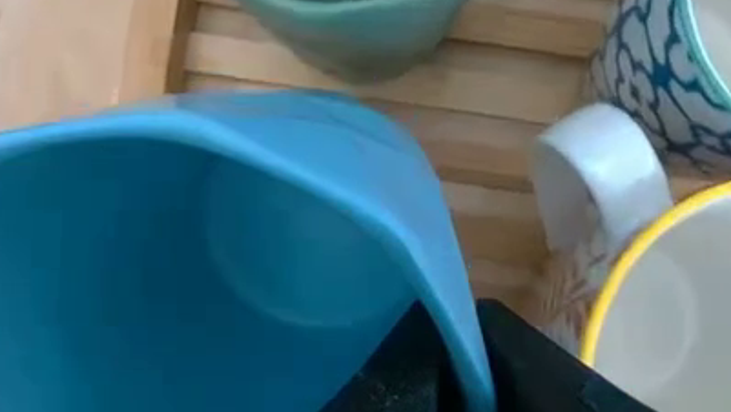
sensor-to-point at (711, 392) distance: 180 mm
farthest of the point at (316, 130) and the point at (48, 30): the point at (48, 30)
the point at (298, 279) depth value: 162 mm
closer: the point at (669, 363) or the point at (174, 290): the point at (174, 290)
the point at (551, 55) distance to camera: 226 mm
